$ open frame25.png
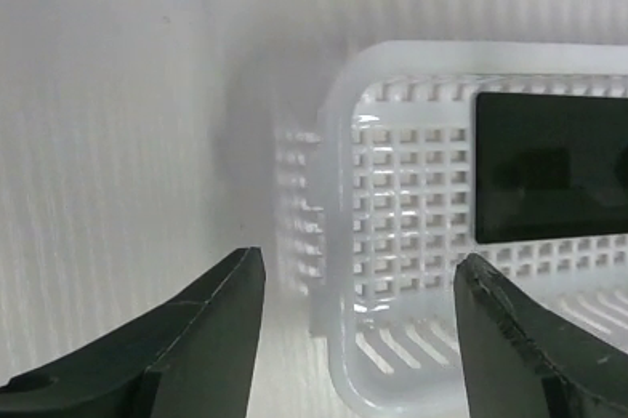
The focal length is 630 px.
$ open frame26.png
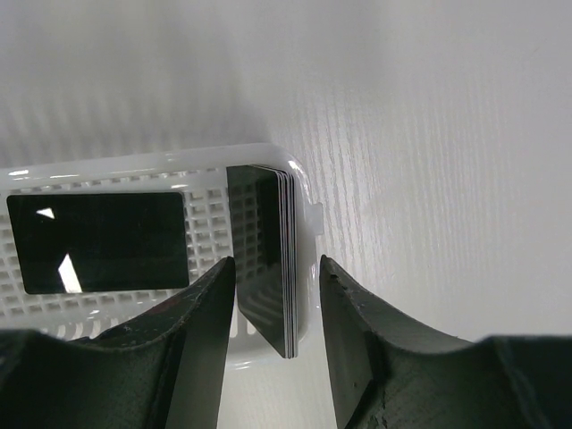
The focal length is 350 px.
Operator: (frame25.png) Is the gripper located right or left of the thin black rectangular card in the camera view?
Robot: Left
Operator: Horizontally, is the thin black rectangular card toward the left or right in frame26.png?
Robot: Left
